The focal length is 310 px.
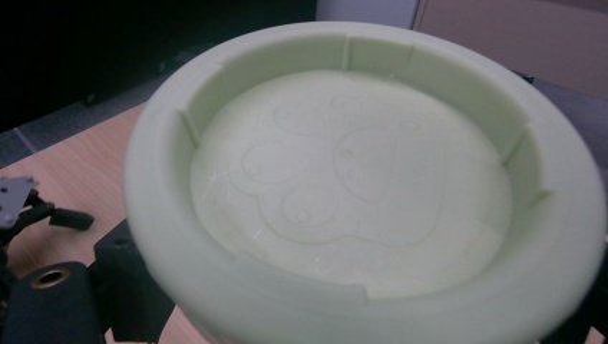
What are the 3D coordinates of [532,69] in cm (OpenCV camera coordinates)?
(91.0, -40.9, 122.0)

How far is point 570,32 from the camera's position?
109.2 centimetres

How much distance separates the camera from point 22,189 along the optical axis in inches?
11.06

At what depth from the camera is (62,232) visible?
381 mm

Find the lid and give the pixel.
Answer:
[350,178]

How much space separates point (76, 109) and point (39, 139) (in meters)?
0.233

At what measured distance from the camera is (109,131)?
51.2 cm

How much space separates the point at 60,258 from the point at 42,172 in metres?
0.164

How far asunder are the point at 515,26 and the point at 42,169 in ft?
4.868

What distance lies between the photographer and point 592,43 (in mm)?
1076

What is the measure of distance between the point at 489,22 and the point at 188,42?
1.477 m

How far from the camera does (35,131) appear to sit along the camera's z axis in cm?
146.6

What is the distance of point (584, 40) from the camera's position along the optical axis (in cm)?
108.5

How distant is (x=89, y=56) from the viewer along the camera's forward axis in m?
1.385

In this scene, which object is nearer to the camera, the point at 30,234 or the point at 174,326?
the point at 174,326

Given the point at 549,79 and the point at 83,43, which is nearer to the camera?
the point at 549,79

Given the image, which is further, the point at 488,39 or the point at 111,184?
the point at 488,39

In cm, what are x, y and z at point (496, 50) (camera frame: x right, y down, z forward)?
(78.4, -49.3, 124.6)
